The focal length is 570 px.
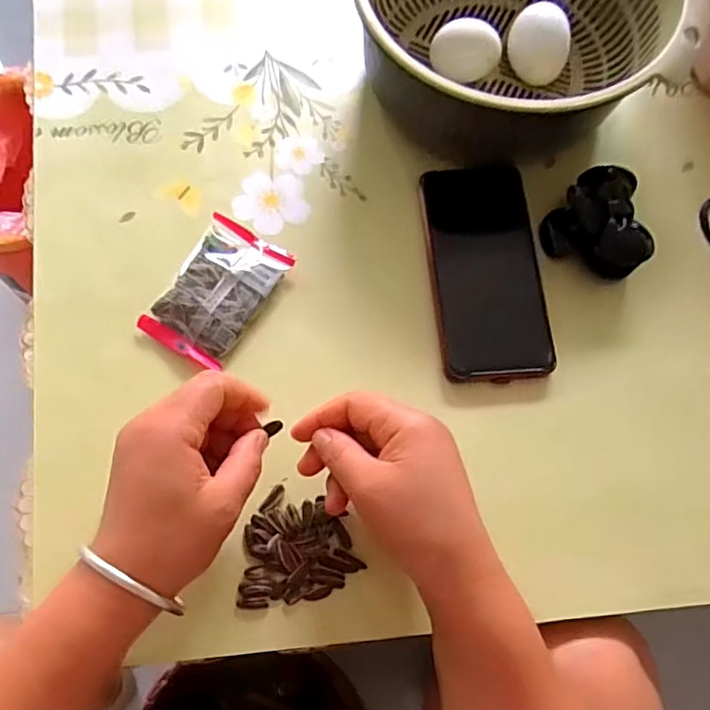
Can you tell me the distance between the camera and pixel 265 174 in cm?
47.0

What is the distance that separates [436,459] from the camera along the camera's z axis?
0.963 ft

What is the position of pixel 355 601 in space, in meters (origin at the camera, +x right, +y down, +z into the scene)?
(0.000, 0.155, 0.338)

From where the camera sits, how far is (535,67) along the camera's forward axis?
1.680 feet

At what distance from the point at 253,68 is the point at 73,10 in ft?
0.535

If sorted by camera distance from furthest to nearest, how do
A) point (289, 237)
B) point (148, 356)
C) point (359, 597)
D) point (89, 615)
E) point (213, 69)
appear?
point (213, 69), point (289, 237), point (148, 356), point (359, 597), point (89, 615)

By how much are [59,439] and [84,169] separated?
219 millimetres

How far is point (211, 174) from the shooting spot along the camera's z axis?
465 mm

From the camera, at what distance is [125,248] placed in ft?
1.407

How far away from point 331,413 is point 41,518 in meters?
0.199

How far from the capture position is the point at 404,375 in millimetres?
412

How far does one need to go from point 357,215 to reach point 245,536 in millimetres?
254

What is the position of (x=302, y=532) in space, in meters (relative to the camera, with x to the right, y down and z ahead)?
(-0.035, 0.115, 0.350)

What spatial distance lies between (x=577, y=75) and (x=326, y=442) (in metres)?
0.387

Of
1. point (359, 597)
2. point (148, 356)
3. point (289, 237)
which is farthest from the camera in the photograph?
point (289, 237)

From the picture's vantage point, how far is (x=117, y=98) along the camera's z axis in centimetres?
49.0

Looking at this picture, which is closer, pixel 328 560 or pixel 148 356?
pixel 328 560

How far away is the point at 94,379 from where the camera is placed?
0.382 meters

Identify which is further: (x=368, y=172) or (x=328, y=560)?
(x=368, y=172)

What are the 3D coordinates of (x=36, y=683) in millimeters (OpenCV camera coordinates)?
(-150, 154, 231)

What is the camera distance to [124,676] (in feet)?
2.248

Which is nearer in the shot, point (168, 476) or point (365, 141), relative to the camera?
point (168, 476)

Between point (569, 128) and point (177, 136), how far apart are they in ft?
0.975
